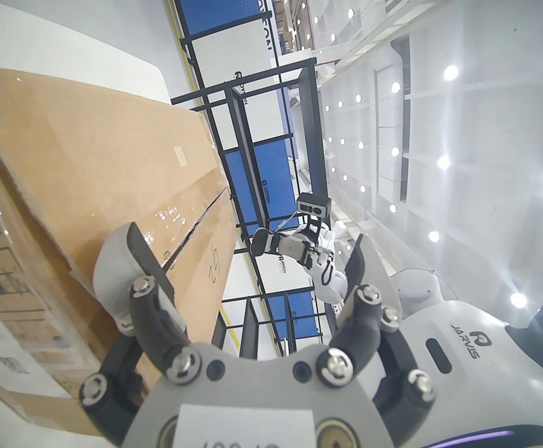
Estimate the distance between the camera and the spot at pixel column 165, row 48. -> 196 centimeters
What's the as-the-crow-flies distance from the spot at pixel column 269, row 102 to the spot at pixel column 268, row 125? -> 27 centimeters
What distance is the spot at pixel column 86, row 28 from the camera at? -> 101 centimeters
Hey, which is nearer the camera, the spot at pixel column 272, row 144 or the spot at pixel column 179, row 435? -> the spot at pixel column 179, row 435
The spot at pixel column 269, row 102 is how far from the camera? -> 261 centimeters
What depth would a depth sensor at the camera report for the spot at pixel column 281, row 102? -> 260 centimeters
How far is the spot at pixel column 268, row 125 from where the picture was taken? -> 274 centimeters
How far is the spot at pixel column 272, row 144 located from the spot at pixel column 165, row 48? -> 158 centimeters
